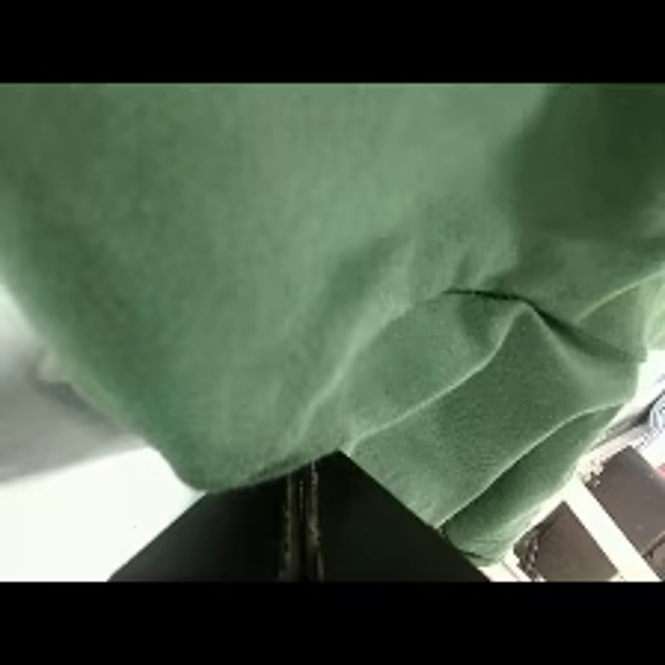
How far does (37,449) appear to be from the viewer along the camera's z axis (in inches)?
4.21

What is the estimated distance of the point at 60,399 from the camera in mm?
102

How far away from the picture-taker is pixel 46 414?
4.02 inches

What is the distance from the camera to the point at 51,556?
0.441 feet

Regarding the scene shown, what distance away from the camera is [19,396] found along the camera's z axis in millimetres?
96
